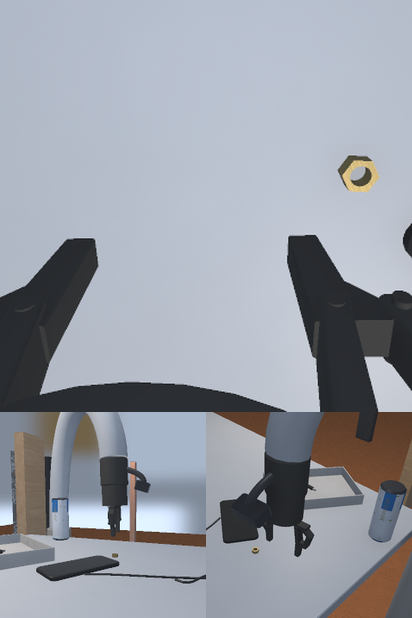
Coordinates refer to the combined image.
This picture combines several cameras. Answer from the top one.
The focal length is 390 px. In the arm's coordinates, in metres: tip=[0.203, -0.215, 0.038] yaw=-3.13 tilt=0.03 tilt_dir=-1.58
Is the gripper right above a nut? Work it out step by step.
Nut: at (362, 180)
Where the gripper would land: (200, 195)
Offset right in the image ≈ 0.066 m
Offset up in the image ≈ 0.006 m
Image right, in the arm's axes = (cos(yaw), sin(yaw)) = (cos(-3.13), sin(-3.13)) = (-1.000, -0.012)
Image up, in the arm's axes = (-sin(yaw), cos(yaw)) = (0.012, -1.000)
Move = offset right * image right + offset up * image up = 0.066 * (-1.000, -0.012) + 0.006 * (0.012, -1.000) = (-0.066, -0.007) m
Target = tip + move = (0.203, -0.215) + (-0.066, -0.007) = (0.137, -0.222) m
Length of the move = sqrt((-0.066)^2 + (-0.007)^2) = 0.066 m
Lined up (within 0.02 m)? 0.066 >= 0.02, so no
